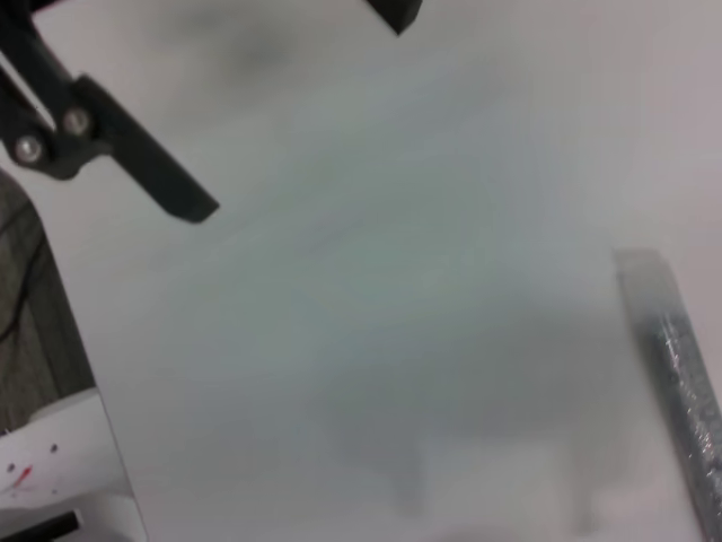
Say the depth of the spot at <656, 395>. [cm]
About 21.3 centimeters.
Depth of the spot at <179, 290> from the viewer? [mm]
About 244 millimeters.
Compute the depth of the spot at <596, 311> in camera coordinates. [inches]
About 8.6 inches.
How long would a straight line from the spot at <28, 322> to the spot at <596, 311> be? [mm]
About 1262 millimeters.
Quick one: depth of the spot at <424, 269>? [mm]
About 230 millimeters.
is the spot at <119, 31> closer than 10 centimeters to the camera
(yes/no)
No.
